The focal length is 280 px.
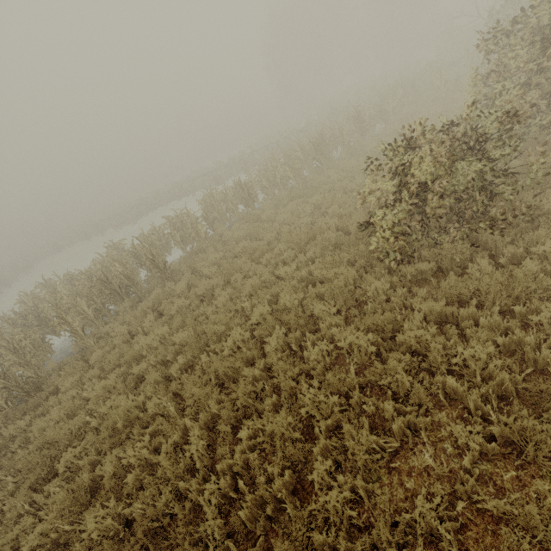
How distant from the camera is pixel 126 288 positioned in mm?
11812

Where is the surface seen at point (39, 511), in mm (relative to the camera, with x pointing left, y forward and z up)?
(3944, 4598, -3944)

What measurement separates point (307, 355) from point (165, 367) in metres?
4.03

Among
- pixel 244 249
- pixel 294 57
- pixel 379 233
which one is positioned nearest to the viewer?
pixel 379 233

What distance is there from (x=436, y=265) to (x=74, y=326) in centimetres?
1025

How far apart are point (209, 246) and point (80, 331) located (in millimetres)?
5321

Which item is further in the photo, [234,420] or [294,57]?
[294,57]

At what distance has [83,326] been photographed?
346 inches

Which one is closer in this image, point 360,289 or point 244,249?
point 360,289

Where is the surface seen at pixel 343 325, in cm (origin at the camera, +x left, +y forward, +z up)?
(-129, 526, -94)

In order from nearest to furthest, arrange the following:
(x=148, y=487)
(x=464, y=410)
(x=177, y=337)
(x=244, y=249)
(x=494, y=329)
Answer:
1. (x=464, y=410)
2. (x=494, y=329)
3. (x=148, y=487)
4. (x=177, y=337)
5. (x=244, y=249)

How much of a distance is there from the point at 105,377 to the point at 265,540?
20.7ft

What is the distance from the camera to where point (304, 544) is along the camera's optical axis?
114 inches

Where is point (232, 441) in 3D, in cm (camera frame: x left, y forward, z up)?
(71, 460, -277)

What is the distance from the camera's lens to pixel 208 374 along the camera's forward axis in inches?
220

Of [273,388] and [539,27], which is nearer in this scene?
[273,388]

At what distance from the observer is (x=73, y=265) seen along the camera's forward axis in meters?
26.5

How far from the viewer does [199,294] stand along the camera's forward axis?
8.47m

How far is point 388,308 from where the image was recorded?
5.33 metres

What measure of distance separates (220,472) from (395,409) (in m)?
2.71

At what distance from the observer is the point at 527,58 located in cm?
670

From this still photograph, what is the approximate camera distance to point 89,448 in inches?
217
